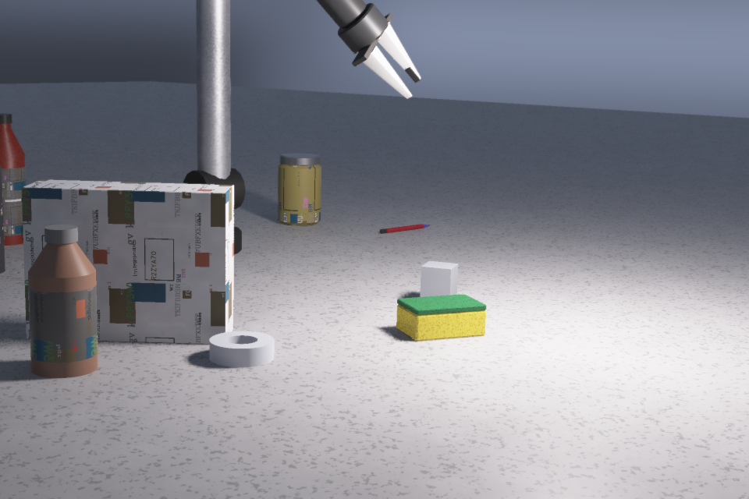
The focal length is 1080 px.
The block at <438, 279> appears at a camera distance of 1.32 m.
The real-world distance between the box at <144, 253> and point <76, 118> is approximately 3.17 m.
The sponge at <441, 317> appears at a camera distance of 1.17 m.
